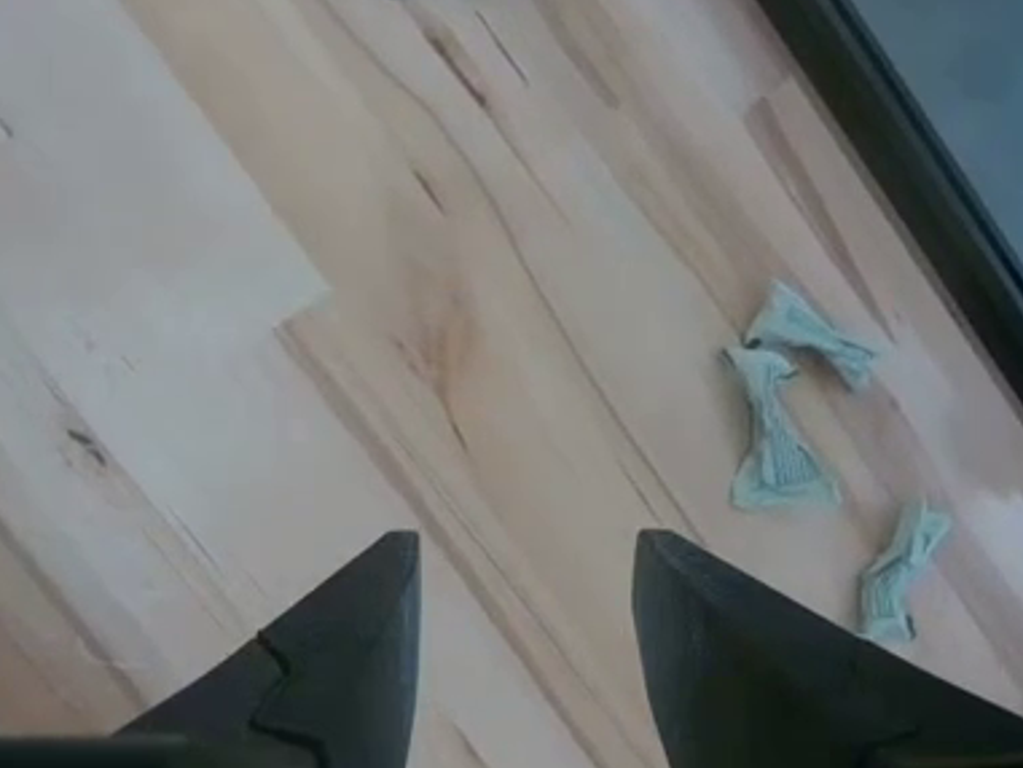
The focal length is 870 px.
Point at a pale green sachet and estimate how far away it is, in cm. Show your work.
Location: (785, 476)
Edges: (780, 356), (785, 504)
Size in the image = sqrt((785 - 780)**2 + (504 - 356)**2) = 148 px
Physical size ~ 4.7 cm
Depth = focal length * physical size / size in the image = 870 * 4.7 / 148 = 27.6 cm
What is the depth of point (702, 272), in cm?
29.1
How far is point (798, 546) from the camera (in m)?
0.281
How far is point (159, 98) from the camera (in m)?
0.222
